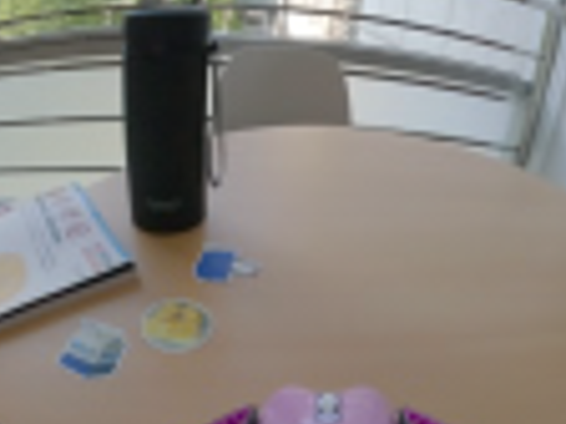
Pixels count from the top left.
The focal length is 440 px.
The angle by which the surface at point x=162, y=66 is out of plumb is 3 deg.
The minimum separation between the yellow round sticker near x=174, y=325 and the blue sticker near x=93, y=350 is 17 millimetres.
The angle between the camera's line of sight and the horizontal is 28 deg.
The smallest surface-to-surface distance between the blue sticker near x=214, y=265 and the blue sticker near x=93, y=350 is 97 millimetres.
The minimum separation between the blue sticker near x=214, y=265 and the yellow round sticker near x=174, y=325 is 37 millimetres.
